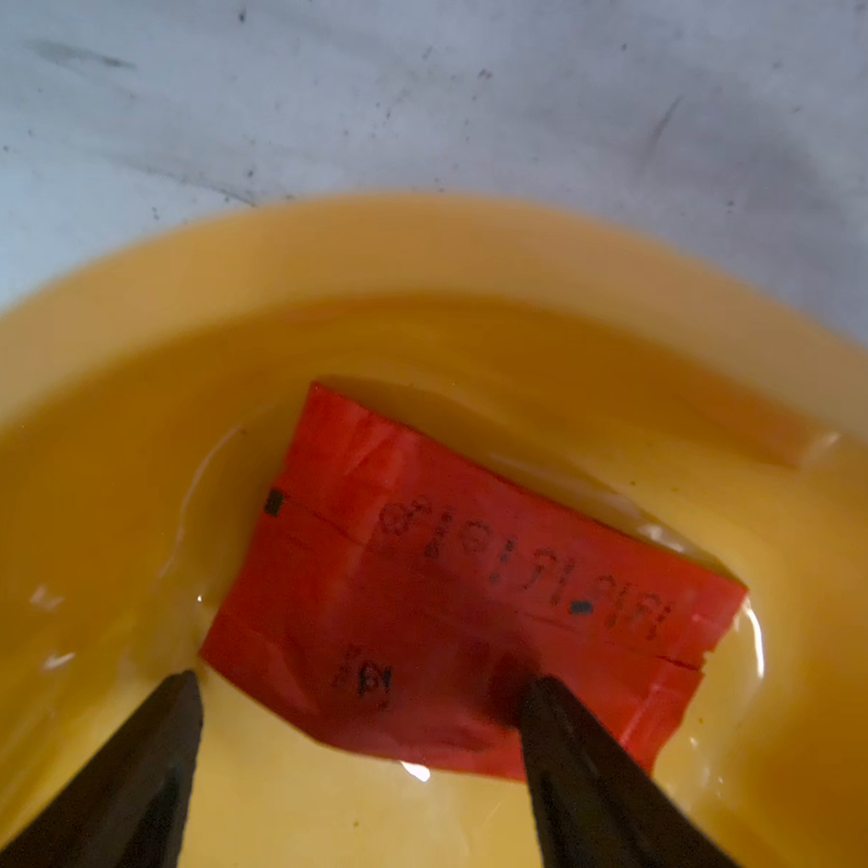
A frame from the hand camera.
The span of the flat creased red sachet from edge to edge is two inches.
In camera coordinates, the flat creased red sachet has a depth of three inches.
